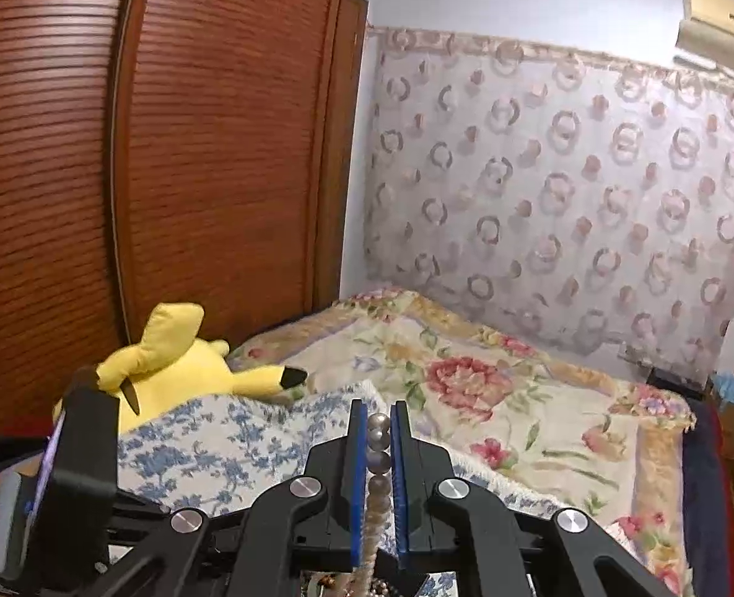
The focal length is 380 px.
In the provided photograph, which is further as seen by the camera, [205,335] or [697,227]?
[697,227]

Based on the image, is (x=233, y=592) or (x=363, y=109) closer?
(x=233, y=592)

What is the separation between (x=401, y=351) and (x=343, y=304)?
0.334 meters

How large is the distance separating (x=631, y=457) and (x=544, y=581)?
1034 millimetres

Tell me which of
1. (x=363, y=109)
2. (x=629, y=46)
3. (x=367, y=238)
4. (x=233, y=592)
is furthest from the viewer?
(x=367, y=238)

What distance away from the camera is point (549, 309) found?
187.4 centimetres

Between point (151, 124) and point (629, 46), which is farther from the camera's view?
point (629, 46)

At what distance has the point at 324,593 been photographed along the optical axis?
24.5cm

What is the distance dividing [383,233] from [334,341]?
1.287m

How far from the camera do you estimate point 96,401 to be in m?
0.151

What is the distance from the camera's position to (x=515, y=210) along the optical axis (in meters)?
1.844

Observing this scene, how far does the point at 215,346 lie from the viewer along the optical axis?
886 millimetres

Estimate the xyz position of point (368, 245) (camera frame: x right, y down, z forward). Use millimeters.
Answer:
(7, -331, 2391)

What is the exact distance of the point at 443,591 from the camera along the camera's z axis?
0.266m

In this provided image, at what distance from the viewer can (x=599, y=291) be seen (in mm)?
1695

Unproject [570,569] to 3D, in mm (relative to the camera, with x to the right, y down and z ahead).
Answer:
(37, 49, 49)

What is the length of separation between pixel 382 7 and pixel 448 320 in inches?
78.18

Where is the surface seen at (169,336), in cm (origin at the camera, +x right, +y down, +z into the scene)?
(-36.5, 6.6, 63.7)

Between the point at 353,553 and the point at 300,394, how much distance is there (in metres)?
0.870

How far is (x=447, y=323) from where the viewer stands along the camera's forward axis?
138.9 centimetres

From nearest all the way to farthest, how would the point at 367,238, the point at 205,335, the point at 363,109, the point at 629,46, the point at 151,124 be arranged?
the point at 151,124 < the point at 205,335 < the point at 629,46 < the point at 363,109 < the point at 367,238

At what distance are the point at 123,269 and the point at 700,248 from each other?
2262 mm

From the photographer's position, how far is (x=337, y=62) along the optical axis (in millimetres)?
1157
